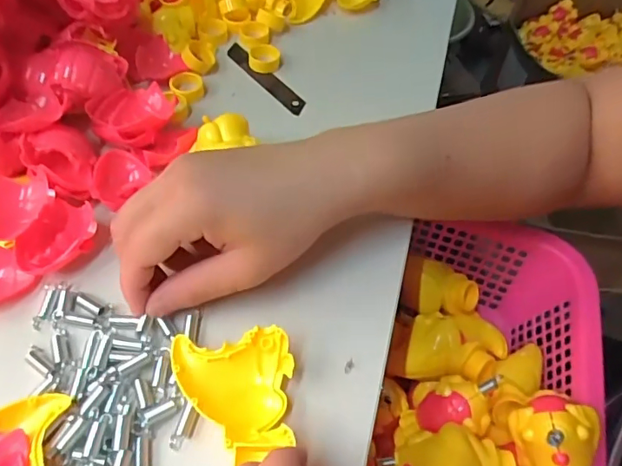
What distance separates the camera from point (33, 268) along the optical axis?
27.7 centimetres

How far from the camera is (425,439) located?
30.4 centimetres

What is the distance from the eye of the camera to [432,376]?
0.38 meters

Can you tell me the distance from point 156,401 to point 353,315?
117mm

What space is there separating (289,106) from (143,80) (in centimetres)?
11.6

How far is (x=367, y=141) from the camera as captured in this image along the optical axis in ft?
0.92

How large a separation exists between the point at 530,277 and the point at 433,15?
27.9 cm

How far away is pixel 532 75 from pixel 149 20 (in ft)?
3.15

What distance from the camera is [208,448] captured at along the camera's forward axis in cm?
24.6

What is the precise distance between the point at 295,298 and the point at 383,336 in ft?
0.18

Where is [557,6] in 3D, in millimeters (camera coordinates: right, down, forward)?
(577, -531, 1189)

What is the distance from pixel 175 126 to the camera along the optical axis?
36.8cm

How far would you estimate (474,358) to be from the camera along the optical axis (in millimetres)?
366

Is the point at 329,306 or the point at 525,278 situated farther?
the point at 525,278

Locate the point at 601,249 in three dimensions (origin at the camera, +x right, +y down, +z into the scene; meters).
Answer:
(0.489, 0.028, 0.854)

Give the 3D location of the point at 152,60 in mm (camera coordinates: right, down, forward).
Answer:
(-124, -135, 390)

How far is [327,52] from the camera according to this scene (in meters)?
0.50

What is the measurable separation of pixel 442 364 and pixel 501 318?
0.12m

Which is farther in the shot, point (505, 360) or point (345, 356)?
point (505, 360)

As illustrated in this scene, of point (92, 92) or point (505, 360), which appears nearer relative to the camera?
point (92, 92)

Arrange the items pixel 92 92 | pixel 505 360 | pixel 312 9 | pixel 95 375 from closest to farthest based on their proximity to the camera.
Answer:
pixel 95 375 → pixel 92 92 → pixel 505 360 → pixel 312 9

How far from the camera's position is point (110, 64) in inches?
13.87

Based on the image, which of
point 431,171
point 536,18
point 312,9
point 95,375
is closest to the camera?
point 95,375
